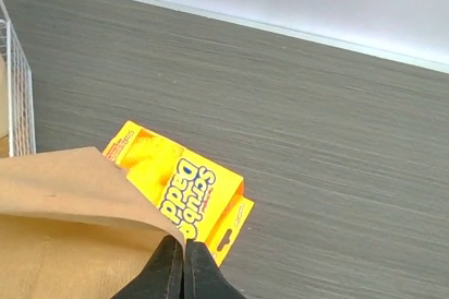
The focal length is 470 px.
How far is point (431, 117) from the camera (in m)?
0.542
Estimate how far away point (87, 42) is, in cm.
58.1
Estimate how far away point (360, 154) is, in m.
0.518
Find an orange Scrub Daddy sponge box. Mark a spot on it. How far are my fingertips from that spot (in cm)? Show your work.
Where the fingertips would meet: pixel (182, 249), depth ≈ 14.9 cm
Orange Scrub Daddy sponge box: pixel (194, 189), depth ≈ 44.9 cm
Forward = object depth − fingertip depth = 44.9 − 14.9 = 30.0 cm
Right of the fingertips ≈ 0.5 cm
Down from the fingertips ≈ -2.3 cm
Total distance = √(forward² + right² + down²) = √(30.0² + 0.5² + (-2.3)²) = 30.1 cm
